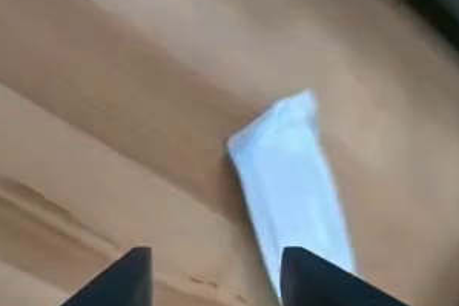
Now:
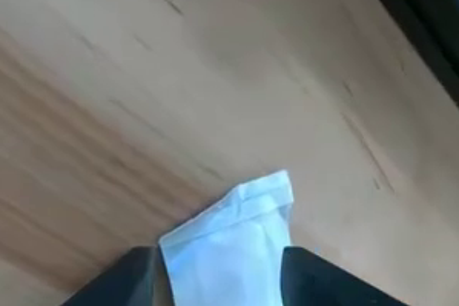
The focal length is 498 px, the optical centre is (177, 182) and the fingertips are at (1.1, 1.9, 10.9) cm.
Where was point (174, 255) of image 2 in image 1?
[238, 152]
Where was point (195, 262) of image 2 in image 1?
[253, 158]
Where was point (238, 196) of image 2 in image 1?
[278, 110]
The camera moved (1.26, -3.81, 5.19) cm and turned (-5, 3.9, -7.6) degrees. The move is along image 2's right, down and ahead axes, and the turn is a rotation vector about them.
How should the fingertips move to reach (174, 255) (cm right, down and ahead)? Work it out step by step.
Match in image 1: (238, 152)
Lens distortion: small
Without the rotation = (238, 152) rotated by (5, -3.9, 7.6) degrees = (211, 115)
Disparity in y = 115 − 255 = -140 px
Pixels from centre = 115 − 182 = -67 px
Depth = (focal length × move down − pixels from centre × move ahead) ÷ disparity = (498 × (-3.81) − (-67) × 5.19) ÷ (-140) = (-1897.38 − (-347.73)) ÷ (-140) = -1549.65 ÷ (-140) = 11.1 cm
Right of the camera = (x − centre x) × depth ÷ focal length = (174 − 177) × 11.1 ÷ 498 = -0.1 cm
Down from the camera = (y − centre y) × depth ÷ focal length = (255 − 182) × 11.1 ÷ 498 = 1.6 cm
Offset = (right, down, depth) − fingertips = (-0.1, 1.6, 11.1) − (1.1, 1.9, 10.9) = (-1.2, -0.3, 0.2) cm
Would the fingertips close on that exact spot? yes
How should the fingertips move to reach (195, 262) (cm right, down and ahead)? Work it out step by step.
Match in image 1: (253, 158)
Lens distortion: small
Without the rotation = (253, 158) rotated by (5, -3.9, 7.6) degrees = (224, 123)
Disparity in y = 123 − 262 = -139 px
Pixels from centre = 123 − 182 = -59 px
Depth = (focal length × move down − pixels from centre × move ahead) ÷ disparity = (498 × (-3.81) − (-59) × 5.19) ÷ (-139) = (-1897.38 − (-306.21)) ÷ (-139) = -1591.17 ÷ (-139) = 11.4 cm
Right of the camera = (x − centre x) × depth ÷ focal length = (195 − 177) × 11.4 ÷ 498 = 0.4 cm
Down from the camera = (y − centre y) × depth ÷ focal length = (262 − 182) × 11.4 ÷ 498 = 1.8 cm
Offset = (right, down, depth) − fingertips = (0.4, 1.8, 11.4) − (1.1, 1.9, 10.9) = (-0.7, -0.1, 0.5) cm
Would the fingertips close on that exact spot? yes
